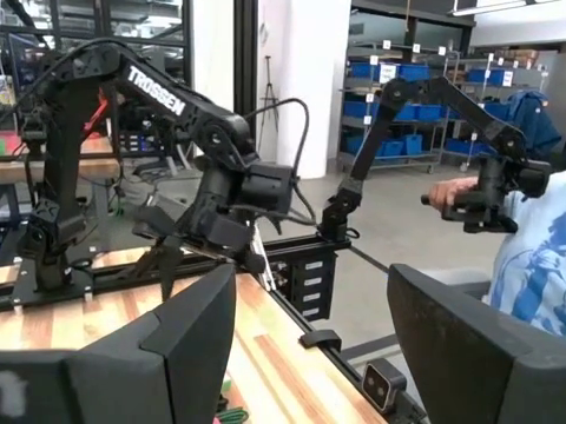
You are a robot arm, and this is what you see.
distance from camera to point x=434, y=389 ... 81 mm.
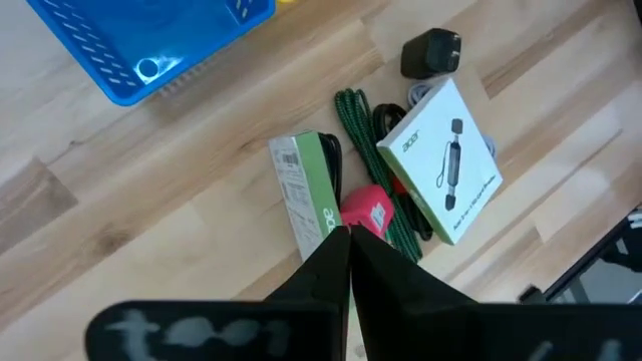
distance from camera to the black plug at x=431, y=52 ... 257 mm.
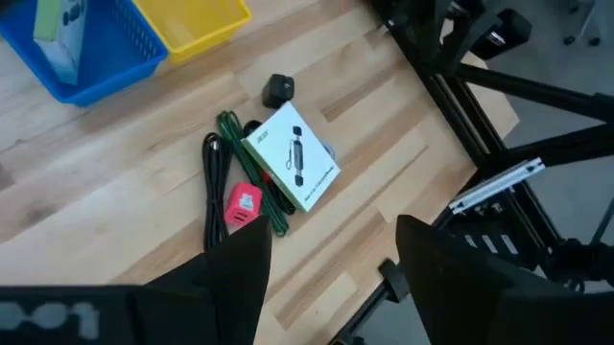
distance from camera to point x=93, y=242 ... 323 mm.
